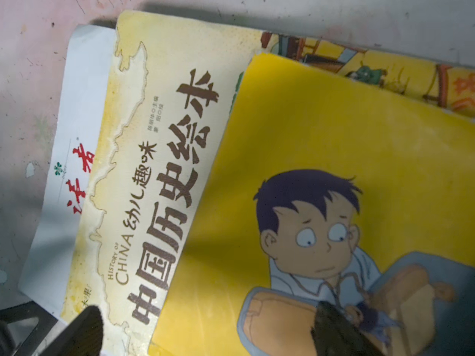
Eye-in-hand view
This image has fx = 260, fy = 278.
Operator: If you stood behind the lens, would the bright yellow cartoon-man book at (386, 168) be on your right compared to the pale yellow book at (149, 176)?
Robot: Yes
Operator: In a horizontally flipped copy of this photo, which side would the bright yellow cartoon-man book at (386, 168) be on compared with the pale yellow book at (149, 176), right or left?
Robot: Left
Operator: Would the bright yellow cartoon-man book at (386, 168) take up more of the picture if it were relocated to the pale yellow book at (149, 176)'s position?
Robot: No
